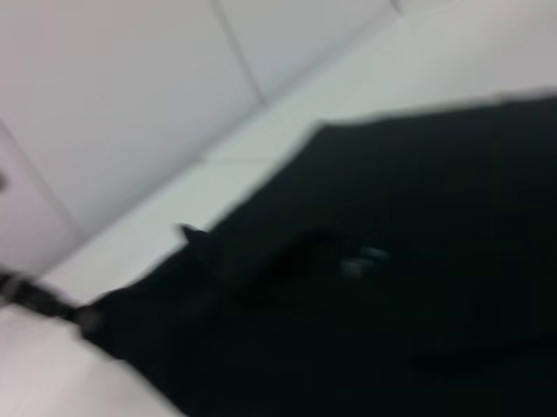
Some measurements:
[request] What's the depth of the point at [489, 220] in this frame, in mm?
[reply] 394mm
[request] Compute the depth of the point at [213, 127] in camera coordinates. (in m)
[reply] 0.935m
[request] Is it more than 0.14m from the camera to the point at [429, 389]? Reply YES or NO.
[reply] YES
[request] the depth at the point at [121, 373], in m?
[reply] 0.458m
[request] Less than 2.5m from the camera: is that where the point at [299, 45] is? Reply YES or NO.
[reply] YES
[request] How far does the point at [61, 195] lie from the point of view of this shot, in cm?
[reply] 81.3cm
